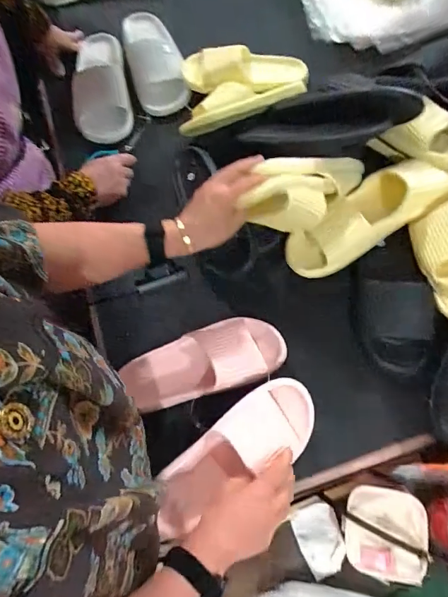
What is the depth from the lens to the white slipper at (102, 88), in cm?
82.4
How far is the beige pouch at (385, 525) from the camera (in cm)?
57.9
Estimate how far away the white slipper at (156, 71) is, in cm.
86.5
